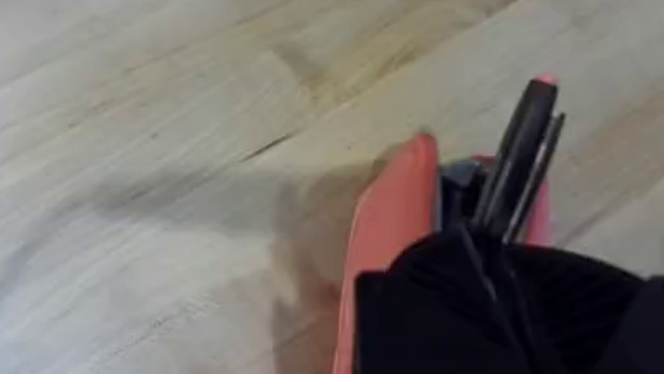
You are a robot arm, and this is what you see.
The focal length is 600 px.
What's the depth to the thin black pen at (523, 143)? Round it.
0.20 m

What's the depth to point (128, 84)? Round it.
0.32 m

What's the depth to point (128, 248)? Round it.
0.30 m

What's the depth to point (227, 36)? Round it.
0.33 m

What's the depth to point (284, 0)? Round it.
0.34 m

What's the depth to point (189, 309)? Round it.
0.30 m

